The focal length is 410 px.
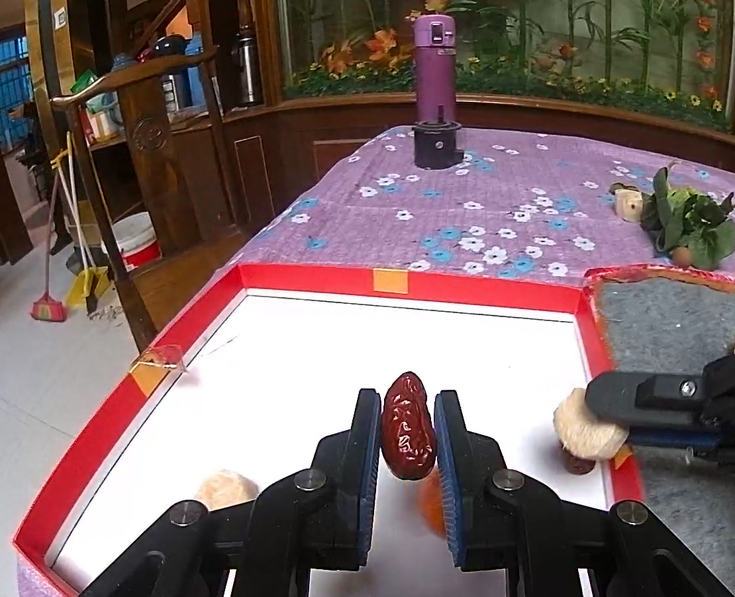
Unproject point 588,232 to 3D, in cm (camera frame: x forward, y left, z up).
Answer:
(37.4, -22.6, 7.0)

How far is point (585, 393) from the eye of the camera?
13.6 cm

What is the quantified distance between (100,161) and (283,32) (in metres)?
1.109

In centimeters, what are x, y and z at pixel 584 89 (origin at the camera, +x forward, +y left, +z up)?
(114.8, -74.2, 74.7)

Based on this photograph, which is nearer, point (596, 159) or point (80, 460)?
point (80, 460)

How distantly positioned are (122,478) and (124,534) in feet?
0.113

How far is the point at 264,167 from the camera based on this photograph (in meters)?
1.491

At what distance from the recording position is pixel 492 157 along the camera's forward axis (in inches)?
23.30

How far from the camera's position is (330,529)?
2.68 inches

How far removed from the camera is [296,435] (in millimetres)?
202

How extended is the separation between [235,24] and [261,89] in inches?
12.99

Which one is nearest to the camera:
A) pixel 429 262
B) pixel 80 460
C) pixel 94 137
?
pixel 80 460

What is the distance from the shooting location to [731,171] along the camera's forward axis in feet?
3.425

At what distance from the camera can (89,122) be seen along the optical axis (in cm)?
143.7

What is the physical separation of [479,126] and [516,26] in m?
0.402

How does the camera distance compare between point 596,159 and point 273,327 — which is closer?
point 273,327

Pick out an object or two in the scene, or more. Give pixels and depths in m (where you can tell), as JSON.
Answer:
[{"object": "pale block", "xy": [629, 201], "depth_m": 0.386}, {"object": "orange fruit", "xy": [429, 506], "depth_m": 0.140}, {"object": "purple bottle", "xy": [435, 72], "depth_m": 0.546}, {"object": "purple flowered cloth", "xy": [476, 205], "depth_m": 0.439}, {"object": "dark red date", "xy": [406, 426], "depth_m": 0.110}, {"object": "small dark fruit", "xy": [576, 463]}]

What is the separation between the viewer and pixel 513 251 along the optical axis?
13.81 inches
